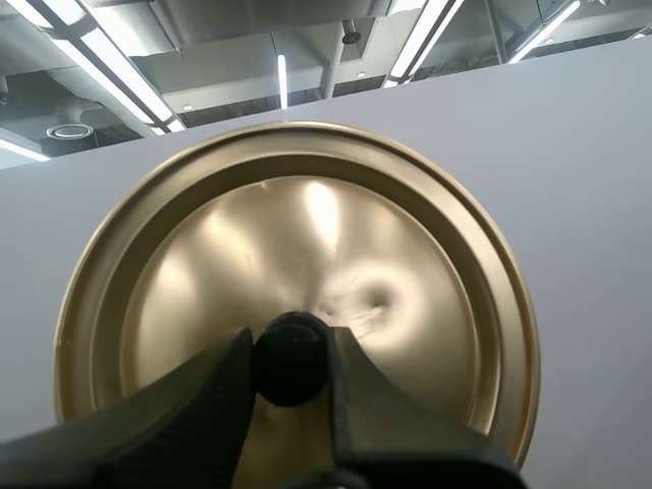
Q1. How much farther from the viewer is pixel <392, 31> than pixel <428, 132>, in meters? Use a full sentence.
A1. The camera's distance to pixel <392, 31> is greater than its distance to pixel <428, 132> by 2.52 metres.

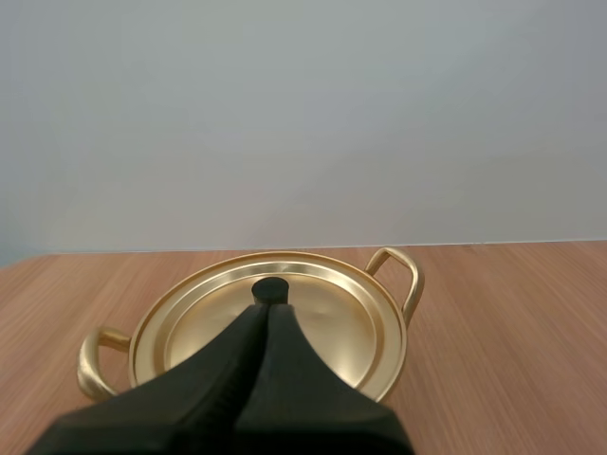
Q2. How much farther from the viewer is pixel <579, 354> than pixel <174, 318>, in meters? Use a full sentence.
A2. The camera's distance to pixel <579, 354> is greater than its distance to pixel <174, 318> by 0.05 metres.

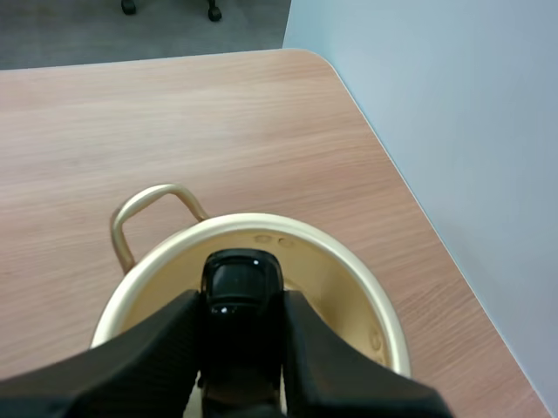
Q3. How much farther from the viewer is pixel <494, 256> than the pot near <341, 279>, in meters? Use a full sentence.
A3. The camera's distance to pixel <494, 256> is greater than its distance to the pot near <341, 279> by 0.06 metres.

